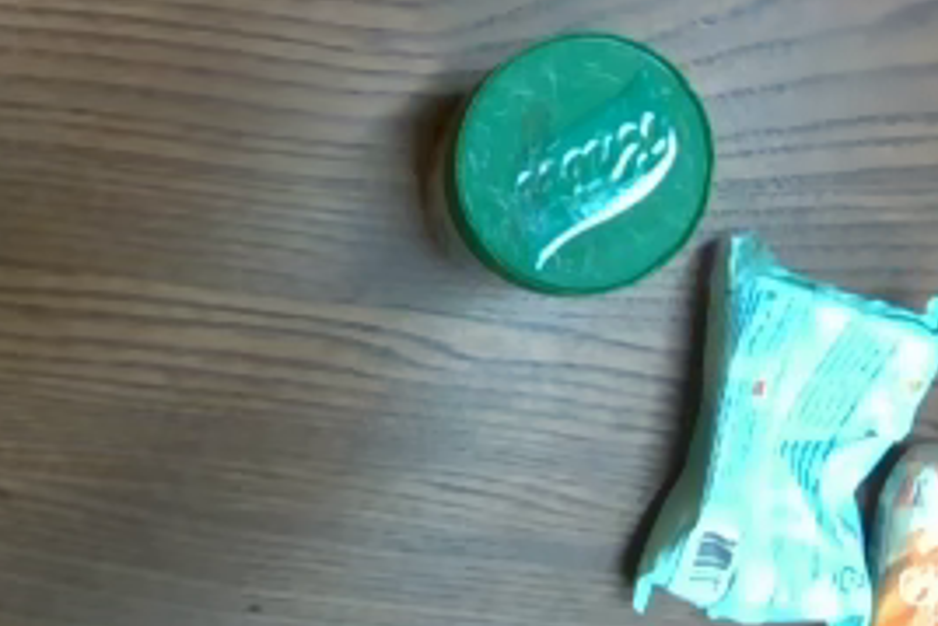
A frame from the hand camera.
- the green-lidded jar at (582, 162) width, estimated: 6.6 cm
